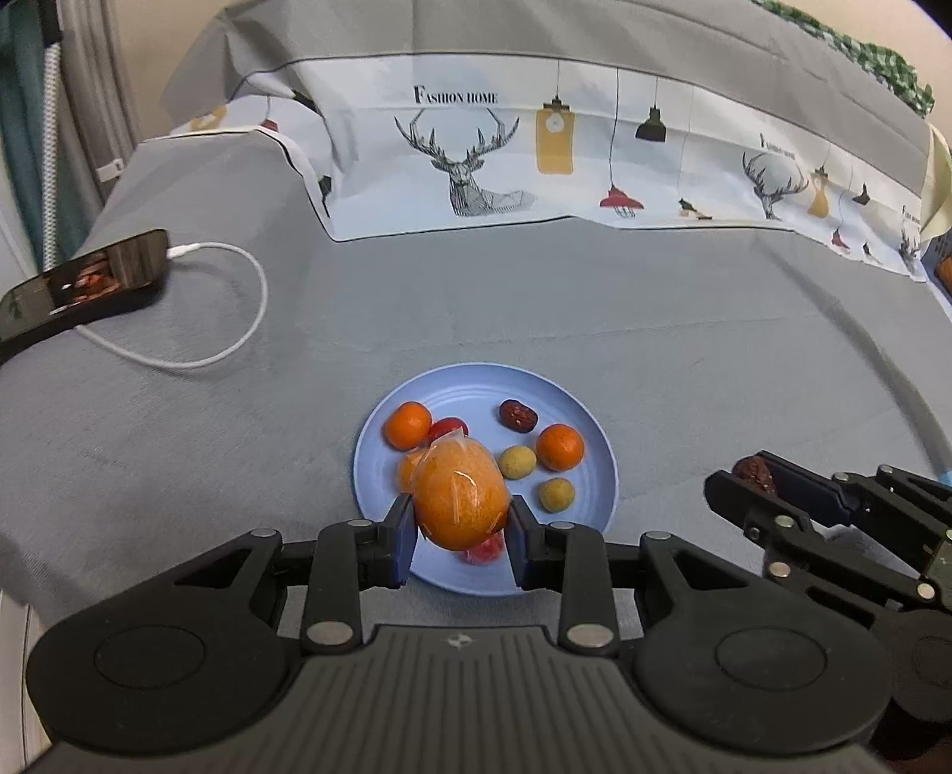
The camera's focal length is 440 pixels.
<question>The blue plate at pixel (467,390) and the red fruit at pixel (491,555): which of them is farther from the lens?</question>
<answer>the blue plate</answer>
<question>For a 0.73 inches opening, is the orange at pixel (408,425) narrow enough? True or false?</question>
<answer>false</answer>
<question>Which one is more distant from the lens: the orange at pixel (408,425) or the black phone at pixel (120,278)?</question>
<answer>the orange</answer>
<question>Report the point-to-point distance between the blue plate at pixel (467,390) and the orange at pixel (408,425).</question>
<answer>roughly 2.9 inches</answer>
